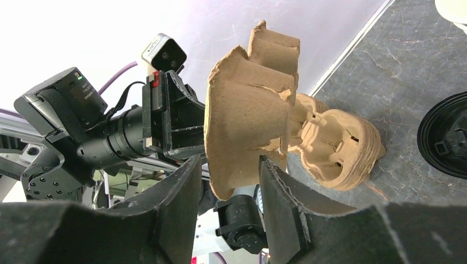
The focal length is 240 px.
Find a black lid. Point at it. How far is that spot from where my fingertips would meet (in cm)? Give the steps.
Where the fingertips would meet: pixel (229, 159), depth: about 15.0 cm
Black lid: pixel (441, 135), depth: about 26.4 cm
Forward = object depth - fingertip depth = 26.4 - 15.0 = 11.4 cm
Right of the fingertips: about 23.6 cm
Down from the fingertips: about -1.4 cm
Straight-line distance = sqrt(forward^2 + right^2 + down^2) = sqrt(11.4^2 + 23.6^2 + (-1.4)^2) = 26.2 cm
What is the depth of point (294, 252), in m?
0.062
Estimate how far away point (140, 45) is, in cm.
49.7
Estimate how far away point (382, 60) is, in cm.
38.4
